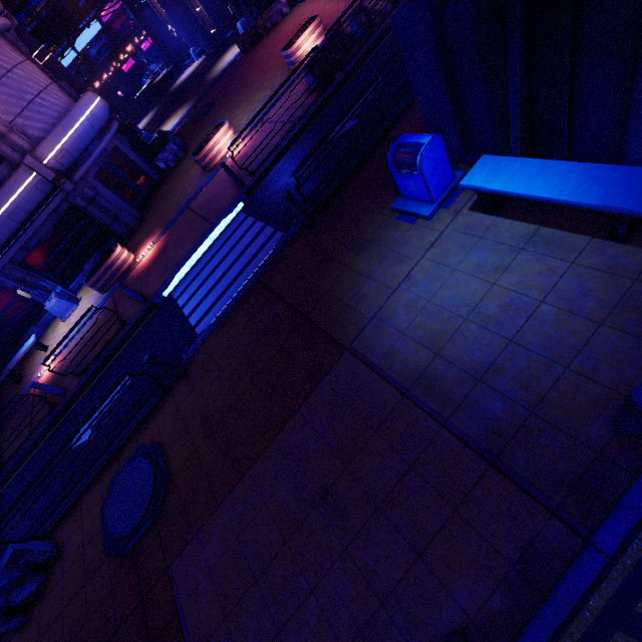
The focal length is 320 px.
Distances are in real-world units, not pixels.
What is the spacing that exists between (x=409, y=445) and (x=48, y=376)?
15.4m

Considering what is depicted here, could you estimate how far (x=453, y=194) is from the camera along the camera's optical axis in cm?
623

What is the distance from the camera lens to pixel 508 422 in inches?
157

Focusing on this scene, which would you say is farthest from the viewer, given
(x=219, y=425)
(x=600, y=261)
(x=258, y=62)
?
(x=258, y=62)

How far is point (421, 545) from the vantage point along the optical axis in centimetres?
387

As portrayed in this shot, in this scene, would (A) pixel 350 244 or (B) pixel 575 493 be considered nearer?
(B) pixel 575 493

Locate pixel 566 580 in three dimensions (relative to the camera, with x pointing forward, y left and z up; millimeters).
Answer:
(3125, -2388, -2524)

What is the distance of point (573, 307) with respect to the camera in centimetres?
421

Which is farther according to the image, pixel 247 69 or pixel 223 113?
pixel 247 69

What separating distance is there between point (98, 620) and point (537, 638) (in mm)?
7248

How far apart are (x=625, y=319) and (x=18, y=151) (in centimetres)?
2001

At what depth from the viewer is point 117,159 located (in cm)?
1692

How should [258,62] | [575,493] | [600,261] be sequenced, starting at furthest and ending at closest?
[258,62]
[600,261]
[575,493]

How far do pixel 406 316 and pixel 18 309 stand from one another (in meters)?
19.5

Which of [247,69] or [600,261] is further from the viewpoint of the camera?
[247,69]

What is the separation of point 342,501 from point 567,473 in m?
2.78

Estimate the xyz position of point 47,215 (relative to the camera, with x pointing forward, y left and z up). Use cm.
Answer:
(1435, 1222, 473)

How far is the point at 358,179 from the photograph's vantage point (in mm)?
8188

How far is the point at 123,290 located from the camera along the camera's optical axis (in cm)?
1109

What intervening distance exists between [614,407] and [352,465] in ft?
10.7

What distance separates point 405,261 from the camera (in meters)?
6.09

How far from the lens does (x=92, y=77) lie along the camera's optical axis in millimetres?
54406

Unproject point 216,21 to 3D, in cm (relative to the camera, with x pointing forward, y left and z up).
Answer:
(2828, 924, 2638)
